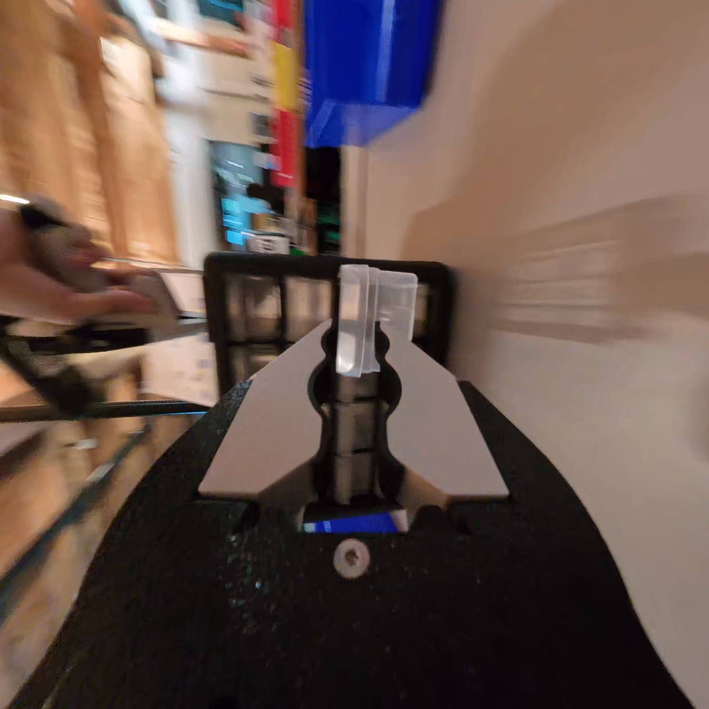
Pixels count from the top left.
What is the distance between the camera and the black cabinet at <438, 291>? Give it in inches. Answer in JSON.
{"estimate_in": 10.6}

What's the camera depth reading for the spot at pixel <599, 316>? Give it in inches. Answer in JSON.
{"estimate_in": 5.9}

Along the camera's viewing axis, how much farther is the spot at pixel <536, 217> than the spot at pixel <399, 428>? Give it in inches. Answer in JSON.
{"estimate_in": 4.2}

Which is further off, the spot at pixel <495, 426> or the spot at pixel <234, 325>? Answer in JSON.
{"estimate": "spot at pixel <234, 325>"}

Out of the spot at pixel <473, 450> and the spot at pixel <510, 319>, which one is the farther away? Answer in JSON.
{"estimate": "spot at pixel <510, 319>"}

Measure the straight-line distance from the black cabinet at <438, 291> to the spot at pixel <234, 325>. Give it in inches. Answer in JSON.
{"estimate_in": 7.0}

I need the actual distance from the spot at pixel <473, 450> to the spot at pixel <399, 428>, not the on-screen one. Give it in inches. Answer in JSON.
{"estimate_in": 0.7}

